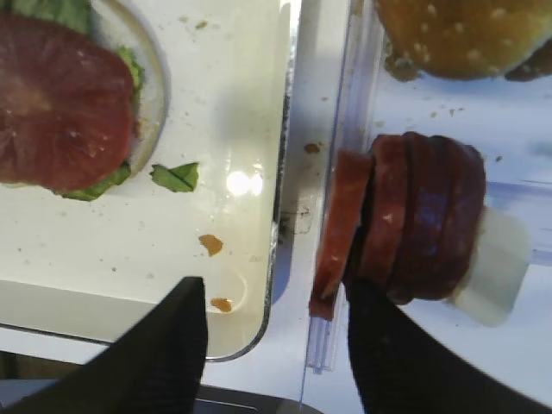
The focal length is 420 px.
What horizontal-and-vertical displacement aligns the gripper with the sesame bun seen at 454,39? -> 45 millimeters to the right, then 71 millimeters up
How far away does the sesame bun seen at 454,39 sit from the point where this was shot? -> 109 millimeters
